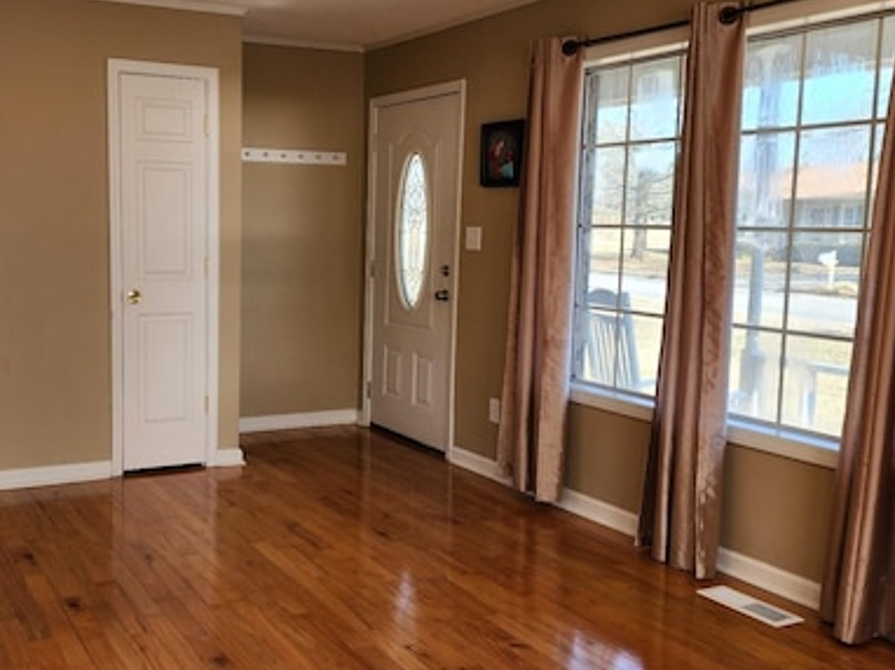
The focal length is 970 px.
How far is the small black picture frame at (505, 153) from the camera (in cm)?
496.5
